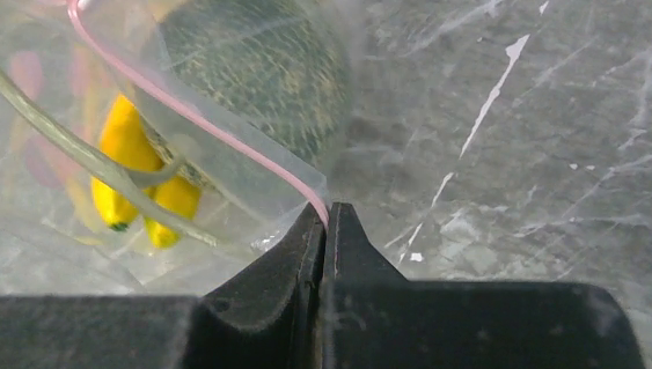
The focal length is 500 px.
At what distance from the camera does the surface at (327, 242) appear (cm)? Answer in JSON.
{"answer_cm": 11}

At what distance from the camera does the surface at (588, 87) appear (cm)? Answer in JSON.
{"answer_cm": 33}

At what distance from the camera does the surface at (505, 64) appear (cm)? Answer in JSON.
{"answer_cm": 35}

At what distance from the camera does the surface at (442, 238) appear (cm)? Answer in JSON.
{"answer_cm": 34}

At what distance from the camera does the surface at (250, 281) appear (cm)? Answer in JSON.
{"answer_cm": 9}

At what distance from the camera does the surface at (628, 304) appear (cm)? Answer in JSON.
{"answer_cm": 31}

